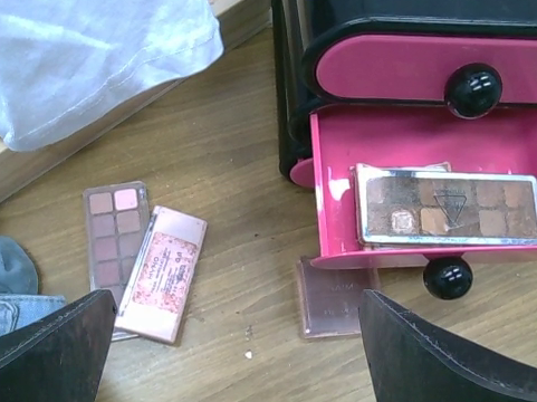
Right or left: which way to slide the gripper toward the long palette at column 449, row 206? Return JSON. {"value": "right"}
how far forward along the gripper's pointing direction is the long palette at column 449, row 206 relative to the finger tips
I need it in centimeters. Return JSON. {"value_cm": 13.4}
